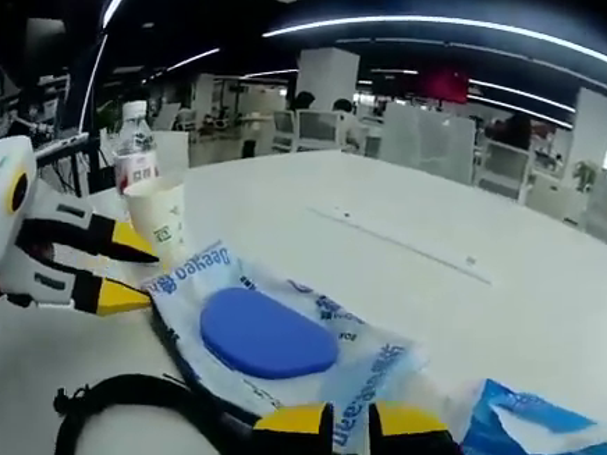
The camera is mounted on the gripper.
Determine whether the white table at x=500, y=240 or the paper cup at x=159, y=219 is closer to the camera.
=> paper cup
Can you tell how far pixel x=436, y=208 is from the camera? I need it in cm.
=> 54.2
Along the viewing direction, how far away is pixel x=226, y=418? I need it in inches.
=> 5.2
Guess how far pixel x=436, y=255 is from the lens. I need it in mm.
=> 352
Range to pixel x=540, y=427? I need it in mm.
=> 75
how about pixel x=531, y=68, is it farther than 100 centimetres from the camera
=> Yes
